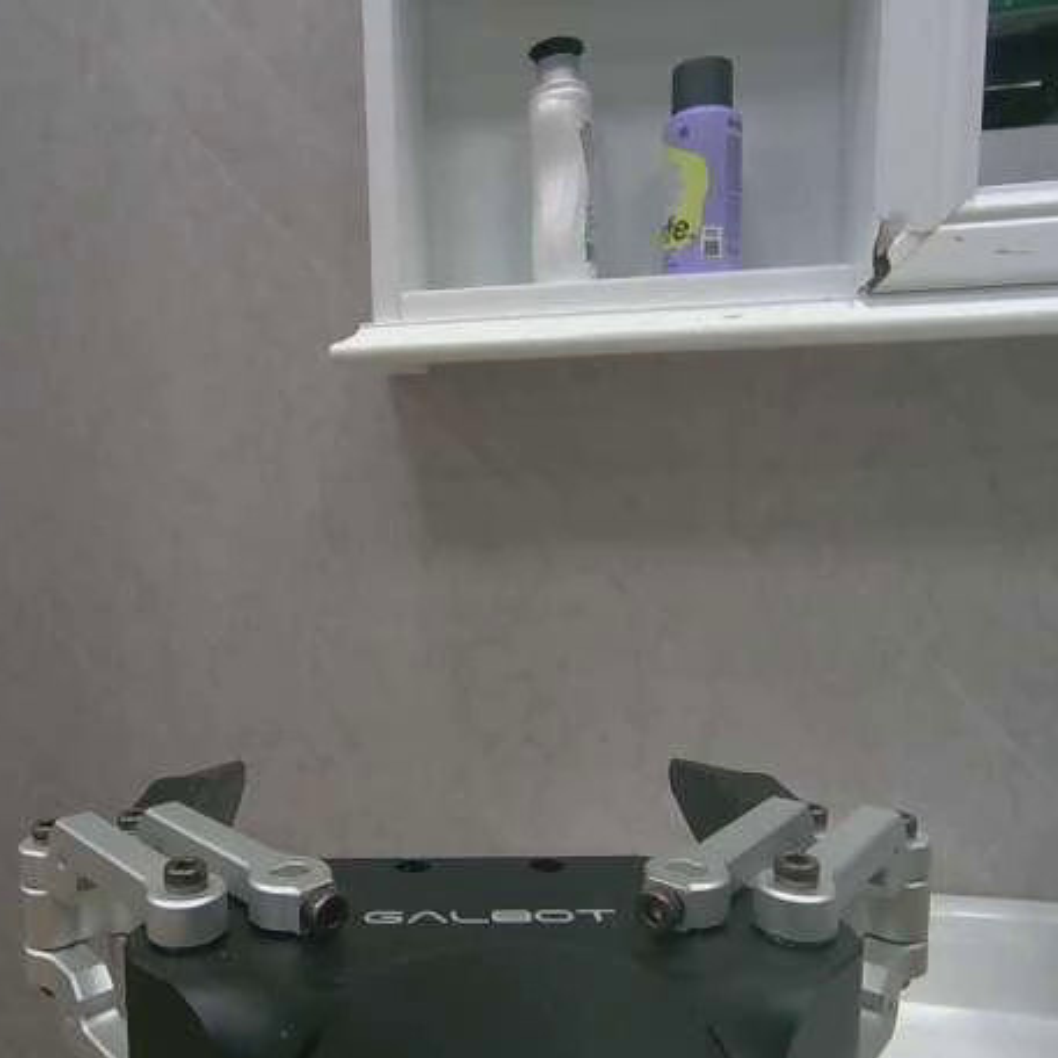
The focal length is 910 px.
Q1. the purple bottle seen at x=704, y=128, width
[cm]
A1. Approximately 4.0 centimeters

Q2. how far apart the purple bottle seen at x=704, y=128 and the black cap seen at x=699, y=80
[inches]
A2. Approximately 1.2 inches

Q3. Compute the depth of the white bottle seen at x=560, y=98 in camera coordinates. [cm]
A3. Approximately 53.7 centimeters

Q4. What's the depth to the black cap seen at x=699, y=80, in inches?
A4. Approximately 20.0 inches

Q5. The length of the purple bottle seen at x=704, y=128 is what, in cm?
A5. Approximately 12.0 centimeters

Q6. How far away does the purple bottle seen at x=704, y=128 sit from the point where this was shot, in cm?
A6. Approximately 50.5 centimeters

